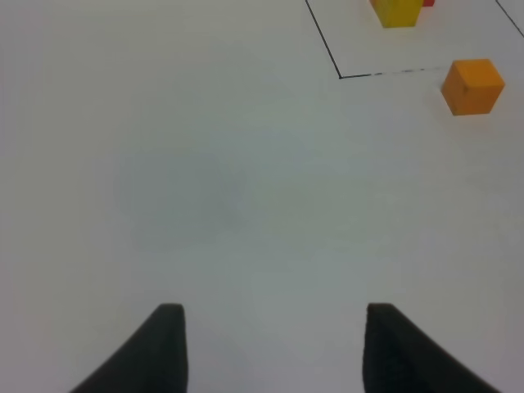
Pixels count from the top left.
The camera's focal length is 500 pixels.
which is deeper the orange block @ (473, 85) or the yellow cube @ (394, 12)
yellow cube
Planning a pinch grasp: is the orange block @ (473, 85) narrower than the 4 cm finger gap?
no
